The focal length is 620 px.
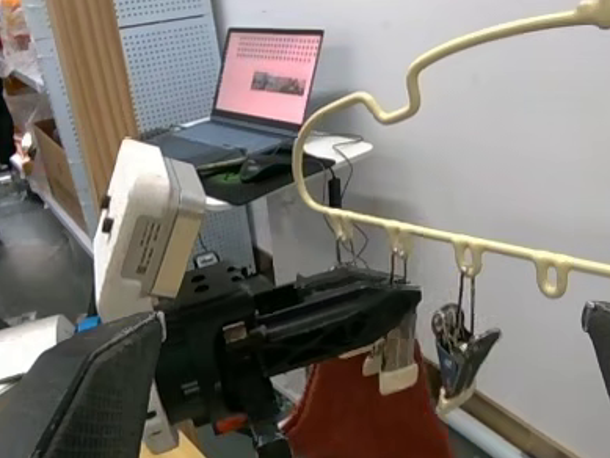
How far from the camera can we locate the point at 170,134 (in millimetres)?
1304

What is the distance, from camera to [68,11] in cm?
47.3

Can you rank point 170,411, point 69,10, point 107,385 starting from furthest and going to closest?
point 69,10
point 170,411
point 107,385

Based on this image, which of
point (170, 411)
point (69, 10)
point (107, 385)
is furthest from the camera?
point (69, 10)

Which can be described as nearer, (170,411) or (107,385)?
(107,385)

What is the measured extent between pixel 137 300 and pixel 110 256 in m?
0.02

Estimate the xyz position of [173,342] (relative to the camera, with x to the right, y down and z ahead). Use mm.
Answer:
(-46, 39, 210)

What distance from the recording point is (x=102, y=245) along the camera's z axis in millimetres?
208

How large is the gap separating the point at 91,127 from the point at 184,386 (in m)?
0.36

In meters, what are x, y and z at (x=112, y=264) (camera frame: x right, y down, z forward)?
(-0.061, 0.011, 0.195)

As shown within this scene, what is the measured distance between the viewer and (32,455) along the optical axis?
6.2 cm

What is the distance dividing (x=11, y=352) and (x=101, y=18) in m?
0.33

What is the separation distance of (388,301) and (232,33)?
1.27 meters

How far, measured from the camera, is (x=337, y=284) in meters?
0.25

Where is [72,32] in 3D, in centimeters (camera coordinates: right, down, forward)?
(-18.0, -15.2, 48.2)

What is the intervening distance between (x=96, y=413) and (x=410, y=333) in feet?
0.63

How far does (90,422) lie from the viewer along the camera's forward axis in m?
0.07

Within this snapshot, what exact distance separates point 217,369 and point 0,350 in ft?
0.30

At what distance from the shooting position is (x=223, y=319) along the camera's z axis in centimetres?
21.3

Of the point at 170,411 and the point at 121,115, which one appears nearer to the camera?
the point at 170,411

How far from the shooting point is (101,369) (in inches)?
3.07

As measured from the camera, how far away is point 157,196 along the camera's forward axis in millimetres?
190
